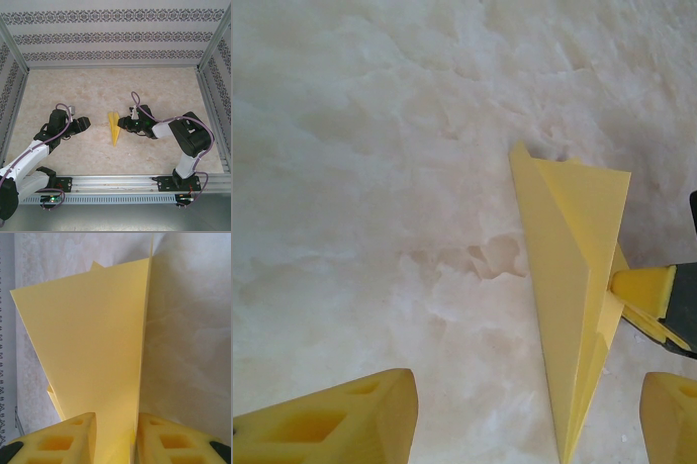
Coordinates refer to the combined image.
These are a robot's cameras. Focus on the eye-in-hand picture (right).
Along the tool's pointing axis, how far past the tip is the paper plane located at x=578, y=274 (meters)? About 0.134 m.
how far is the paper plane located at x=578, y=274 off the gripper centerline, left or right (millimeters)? 29 mm right.
